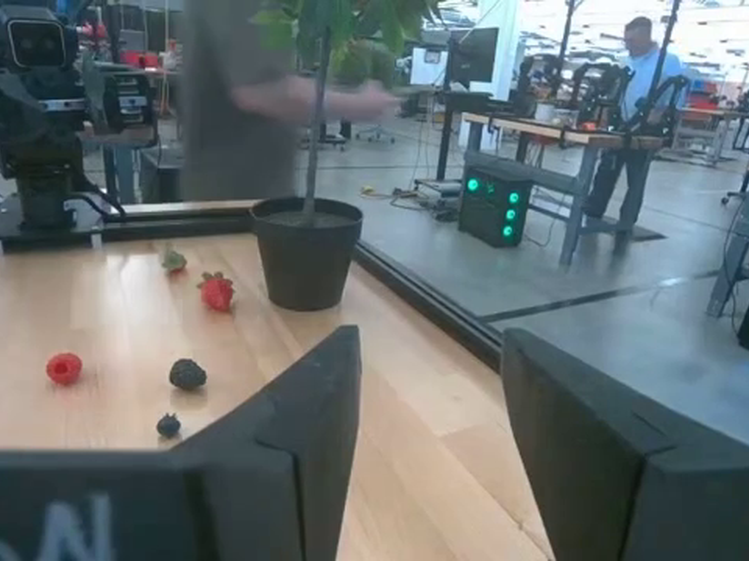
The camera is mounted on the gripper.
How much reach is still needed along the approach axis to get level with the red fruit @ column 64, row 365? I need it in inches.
9.3
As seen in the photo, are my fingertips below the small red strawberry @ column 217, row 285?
yes
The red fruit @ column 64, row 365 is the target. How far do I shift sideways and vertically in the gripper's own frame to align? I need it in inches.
left by 9.9 / down by 5.5
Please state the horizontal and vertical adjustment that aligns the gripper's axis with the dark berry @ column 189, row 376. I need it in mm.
left by 159 / down by 148
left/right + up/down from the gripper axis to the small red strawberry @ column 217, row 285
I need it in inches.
left by 7.0 / down by 5.1
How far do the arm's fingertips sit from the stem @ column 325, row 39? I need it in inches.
16.8
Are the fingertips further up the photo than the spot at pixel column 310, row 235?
no
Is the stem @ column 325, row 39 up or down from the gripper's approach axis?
up
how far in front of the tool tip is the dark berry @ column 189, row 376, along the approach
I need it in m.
0.239
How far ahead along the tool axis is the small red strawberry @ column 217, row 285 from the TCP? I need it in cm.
38.1
